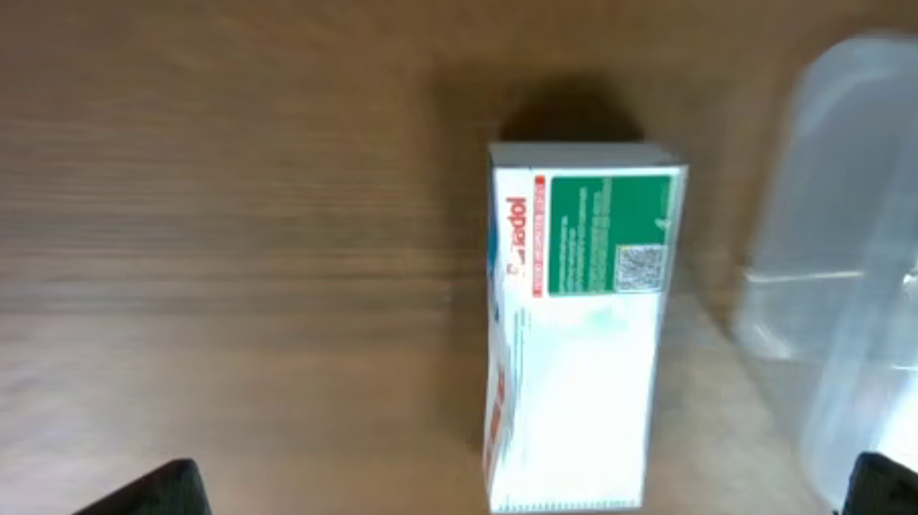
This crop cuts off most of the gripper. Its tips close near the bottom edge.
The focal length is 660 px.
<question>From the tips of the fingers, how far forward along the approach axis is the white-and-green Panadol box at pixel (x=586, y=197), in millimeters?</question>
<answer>The white-and-green Panadol box at pixel (x=586, y=197) lies ahead of the gripper tips, along the gripper axis, by 91 millimeters.</answer>
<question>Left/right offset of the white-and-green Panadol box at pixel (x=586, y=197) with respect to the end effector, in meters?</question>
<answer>To line the gripper up with the white-and-green Panadol box at pixel (x=586, y=197), it needs to move 0.015 meters to the right.</answer>
